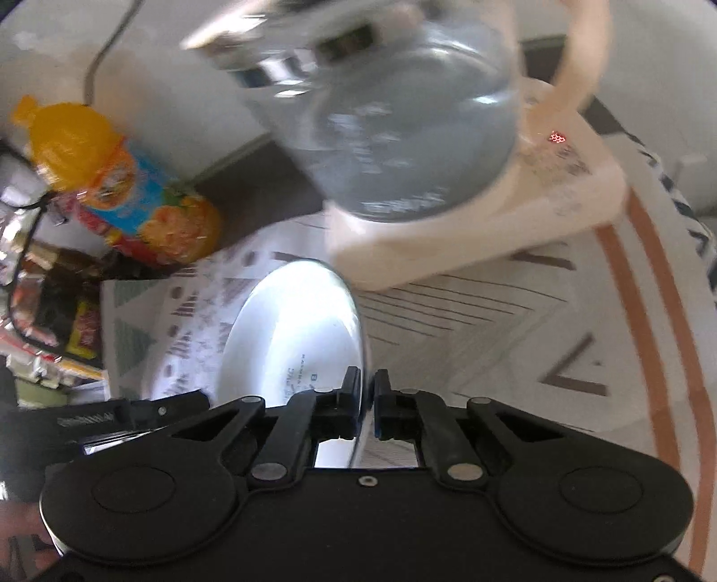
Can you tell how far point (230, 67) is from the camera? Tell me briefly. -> Looking through the camera, point (230, 67) is about 0.111 m away.
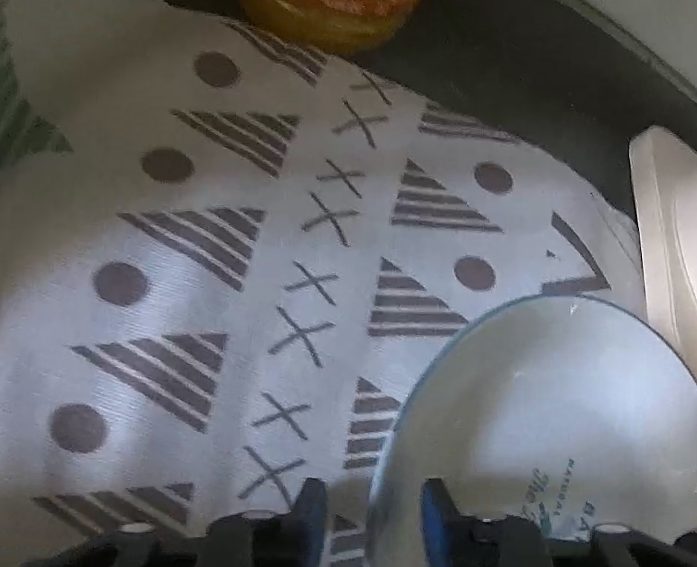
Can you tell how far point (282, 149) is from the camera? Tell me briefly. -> Looking through the camera, point (282, 149) is about 0.197 m away.
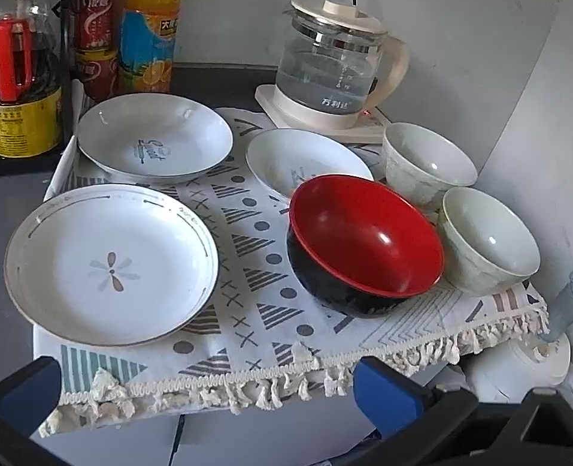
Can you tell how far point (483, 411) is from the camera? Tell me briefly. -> Looking through the camera, point (483, 411) is about 0.087 m away.
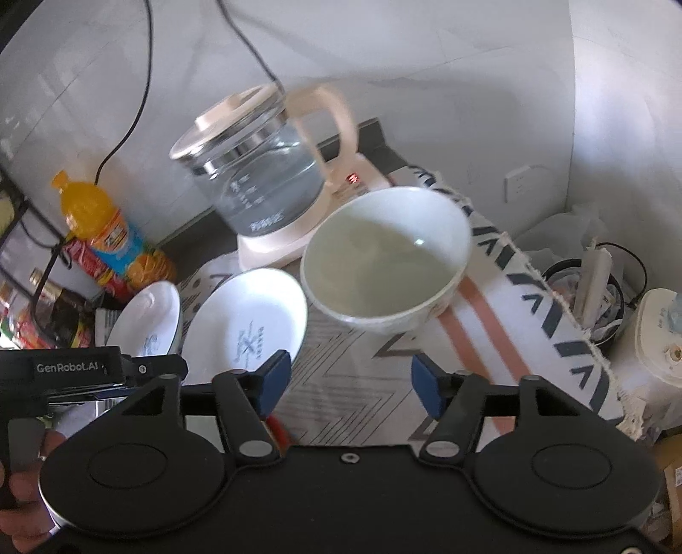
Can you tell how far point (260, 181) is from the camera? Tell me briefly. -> Looking through the camera, point (260, 181) is about 0.314 m away.
